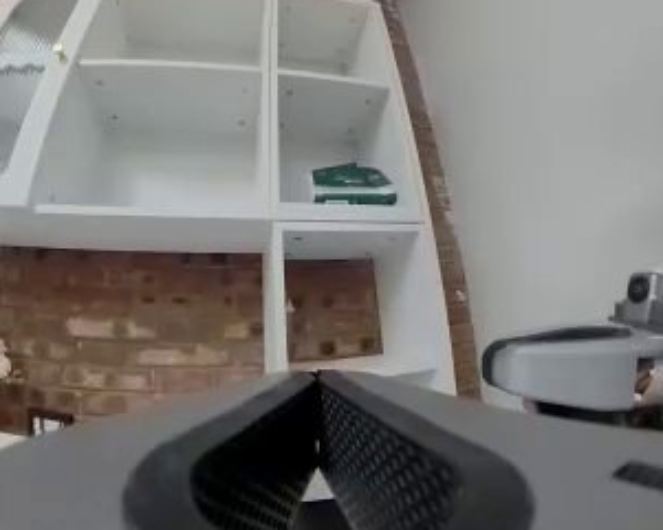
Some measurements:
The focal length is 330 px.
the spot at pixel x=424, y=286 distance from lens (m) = 0.63
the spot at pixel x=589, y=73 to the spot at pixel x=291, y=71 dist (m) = 0.67
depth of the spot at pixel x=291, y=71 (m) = 0.62
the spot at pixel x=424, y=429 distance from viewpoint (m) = 0.07
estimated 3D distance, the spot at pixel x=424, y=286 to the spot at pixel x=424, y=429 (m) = 0.58
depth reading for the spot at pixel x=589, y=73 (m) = 0.56
